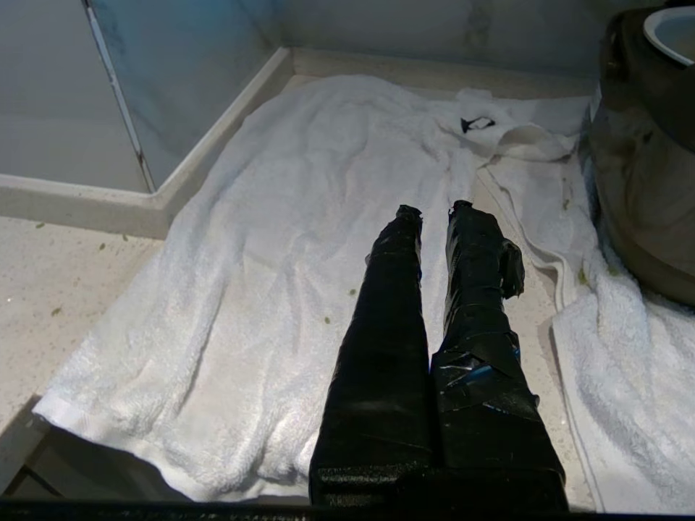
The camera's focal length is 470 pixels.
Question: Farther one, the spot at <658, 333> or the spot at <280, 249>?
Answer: the spot at <280, 249>

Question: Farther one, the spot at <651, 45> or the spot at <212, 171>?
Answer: the spot at <212, 171>

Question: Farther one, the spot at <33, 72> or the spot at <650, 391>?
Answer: the spot at <33, 72>

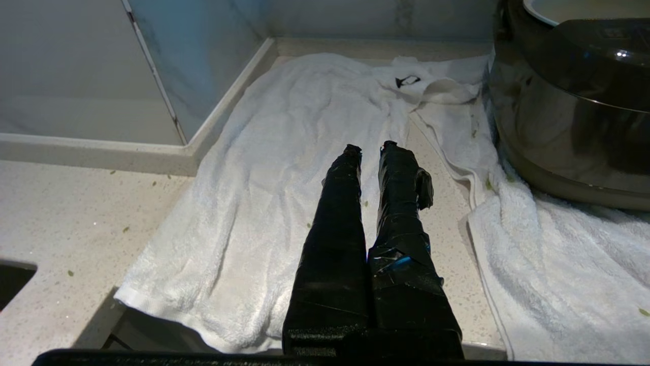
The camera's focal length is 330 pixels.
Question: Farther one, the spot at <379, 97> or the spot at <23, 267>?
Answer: the spot at <379, 97>

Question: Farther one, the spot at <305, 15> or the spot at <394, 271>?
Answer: the spot at <305, 15>

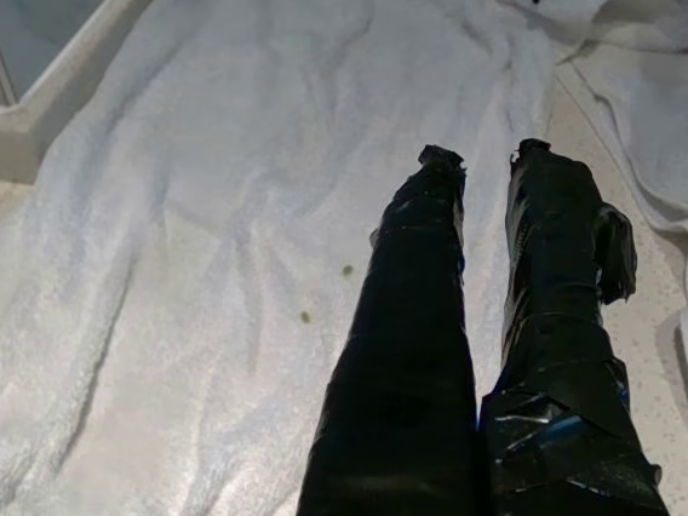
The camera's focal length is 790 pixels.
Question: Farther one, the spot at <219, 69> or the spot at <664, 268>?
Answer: the spot at <219, 69>

